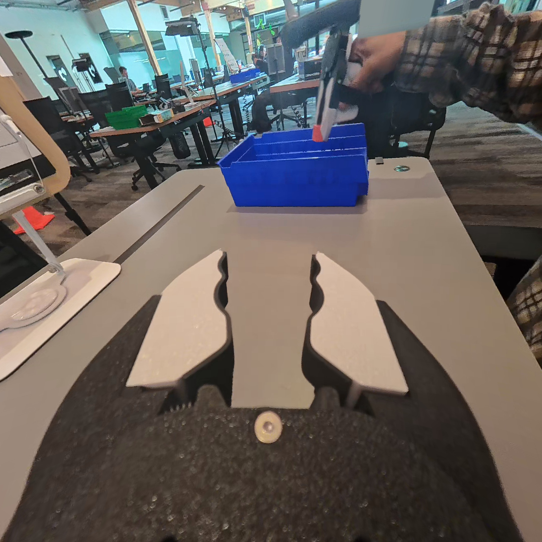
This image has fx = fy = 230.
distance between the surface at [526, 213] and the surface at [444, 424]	220 cm.
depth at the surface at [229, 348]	7 cm.
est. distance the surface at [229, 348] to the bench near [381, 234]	37 cm.
